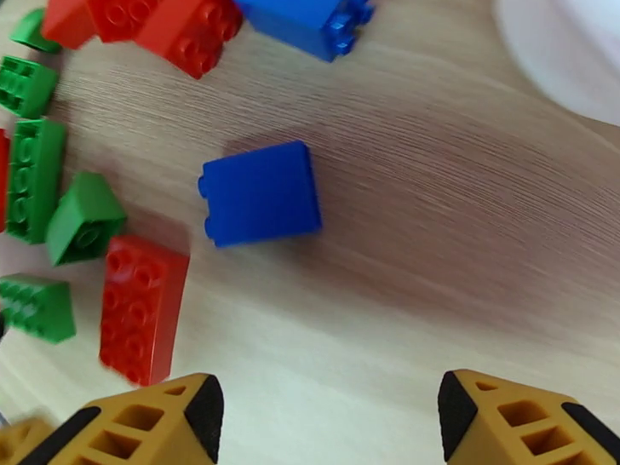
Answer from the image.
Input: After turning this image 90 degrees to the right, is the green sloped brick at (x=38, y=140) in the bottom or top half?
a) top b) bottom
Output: a
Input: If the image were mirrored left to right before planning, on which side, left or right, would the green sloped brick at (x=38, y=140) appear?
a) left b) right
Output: b
